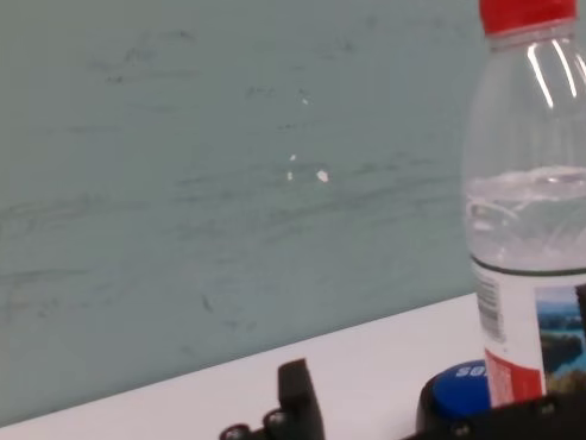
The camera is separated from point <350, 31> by 54cm.
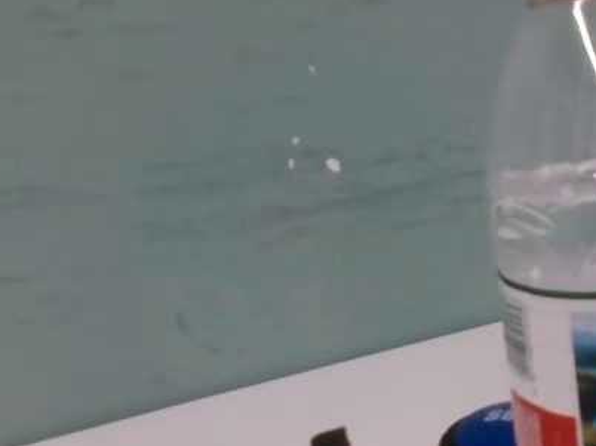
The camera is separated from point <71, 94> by 48cm.
